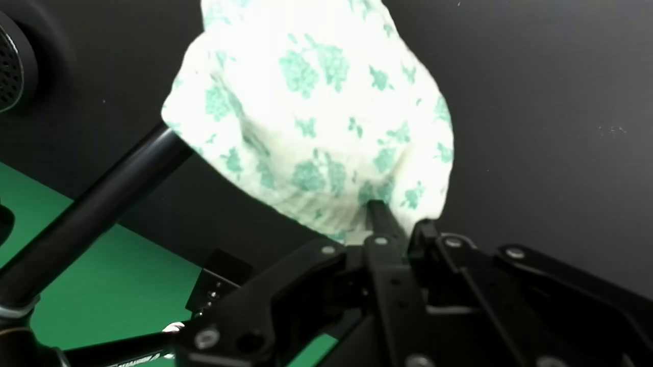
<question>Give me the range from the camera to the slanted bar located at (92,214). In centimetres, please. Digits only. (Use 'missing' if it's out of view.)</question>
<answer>17.3</answer>
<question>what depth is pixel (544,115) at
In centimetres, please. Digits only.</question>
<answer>30.3</answer>
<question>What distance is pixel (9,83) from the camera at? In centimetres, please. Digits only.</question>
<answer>32.2</answer>
